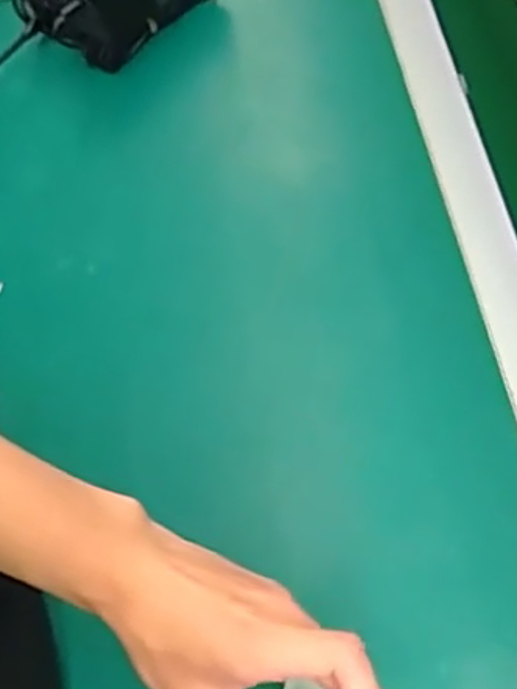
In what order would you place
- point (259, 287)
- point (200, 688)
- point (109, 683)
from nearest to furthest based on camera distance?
point (200, 688)
point (109, 683)
point (259, 287)

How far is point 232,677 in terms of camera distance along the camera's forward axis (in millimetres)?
379

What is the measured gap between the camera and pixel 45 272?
0.701 metres

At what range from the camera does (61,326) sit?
2.220 ft

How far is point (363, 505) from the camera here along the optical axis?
58.7 cm

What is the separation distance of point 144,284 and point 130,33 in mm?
231

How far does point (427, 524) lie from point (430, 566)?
28 millimetres

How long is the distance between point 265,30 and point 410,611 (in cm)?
50.3

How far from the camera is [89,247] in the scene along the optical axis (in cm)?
70.8

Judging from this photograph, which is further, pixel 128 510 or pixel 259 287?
pixel 259 287

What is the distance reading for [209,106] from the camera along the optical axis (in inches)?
29.34

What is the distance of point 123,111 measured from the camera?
0.758 meters

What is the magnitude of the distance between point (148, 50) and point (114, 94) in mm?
49

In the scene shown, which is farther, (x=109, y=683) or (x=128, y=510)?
(x=109, y=683)

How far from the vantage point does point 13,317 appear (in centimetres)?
68.2

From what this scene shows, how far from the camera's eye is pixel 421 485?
0.582 m

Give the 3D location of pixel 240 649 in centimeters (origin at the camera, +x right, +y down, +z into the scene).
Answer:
(-0.7, 12.9, 37.8)

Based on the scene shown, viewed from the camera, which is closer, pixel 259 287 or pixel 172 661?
pixel 172 661

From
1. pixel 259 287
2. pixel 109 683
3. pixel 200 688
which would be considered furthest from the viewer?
pixel 259 287

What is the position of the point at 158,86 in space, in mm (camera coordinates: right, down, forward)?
(-84, -222, 758)

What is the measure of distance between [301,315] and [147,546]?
28.6 centimetres

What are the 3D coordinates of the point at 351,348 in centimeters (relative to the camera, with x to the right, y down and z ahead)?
(6.9, 0.2, 63.7)

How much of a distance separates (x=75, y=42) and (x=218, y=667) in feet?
1.813
